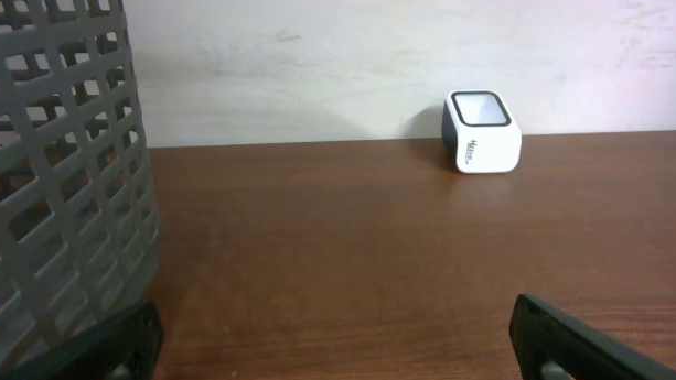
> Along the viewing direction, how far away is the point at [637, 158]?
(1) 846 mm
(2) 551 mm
(2) 551 mm
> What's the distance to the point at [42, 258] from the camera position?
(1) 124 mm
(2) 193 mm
(2) 193 mm
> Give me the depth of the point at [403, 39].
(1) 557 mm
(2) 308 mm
(1) 557 mm
